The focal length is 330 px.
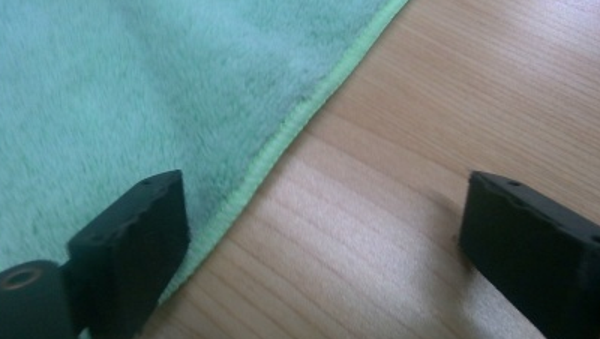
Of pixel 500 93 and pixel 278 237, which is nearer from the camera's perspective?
pixel 278 237

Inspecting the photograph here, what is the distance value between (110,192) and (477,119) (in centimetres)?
12.3

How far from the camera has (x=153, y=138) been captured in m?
0.099

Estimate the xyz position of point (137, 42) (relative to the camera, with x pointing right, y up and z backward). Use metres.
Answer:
(-0.061, 0.047, -0.120)

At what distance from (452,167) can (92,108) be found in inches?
4.72

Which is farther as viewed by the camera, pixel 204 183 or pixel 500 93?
pixel 500 93

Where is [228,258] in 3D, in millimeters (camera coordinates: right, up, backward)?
(-22, -27, -99)

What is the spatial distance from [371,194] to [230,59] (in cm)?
6.7

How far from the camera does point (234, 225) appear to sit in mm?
102

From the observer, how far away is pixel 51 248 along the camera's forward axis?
0.086 metres

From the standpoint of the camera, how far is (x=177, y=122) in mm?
101

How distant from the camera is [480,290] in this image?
0.311ft

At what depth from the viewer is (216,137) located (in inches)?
3.90

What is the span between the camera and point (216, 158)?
97 mm

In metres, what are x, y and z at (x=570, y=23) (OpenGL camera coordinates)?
(0.111, 0.060, -0.135)

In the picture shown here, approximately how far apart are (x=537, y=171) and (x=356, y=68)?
72mm

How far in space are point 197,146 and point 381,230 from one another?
6.2 cm

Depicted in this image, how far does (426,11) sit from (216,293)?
0.137 m

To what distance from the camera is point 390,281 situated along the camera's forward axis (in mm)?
96

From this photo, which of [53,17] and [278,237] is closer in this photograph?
[278,237]

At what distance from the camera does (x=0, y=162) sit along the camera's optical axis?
9.6cm
